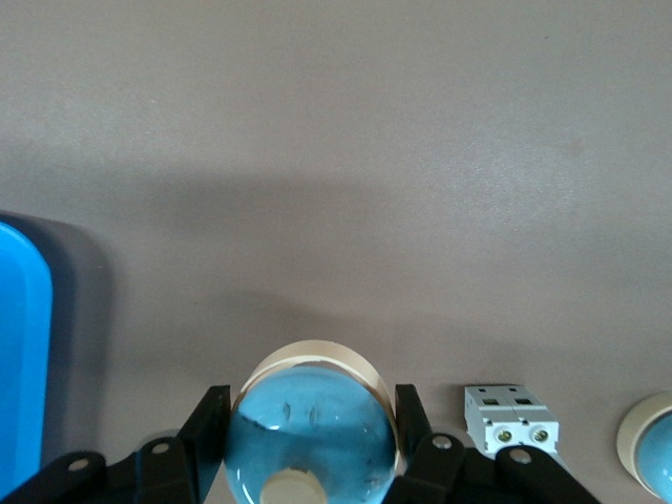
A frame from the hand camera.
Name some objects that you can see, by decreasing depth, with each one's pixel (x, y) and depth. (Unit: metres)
1. blue plastic bin: [36, 378]; 0.226 m
2. white circuit breaker: [499, 417]; 0.206 m

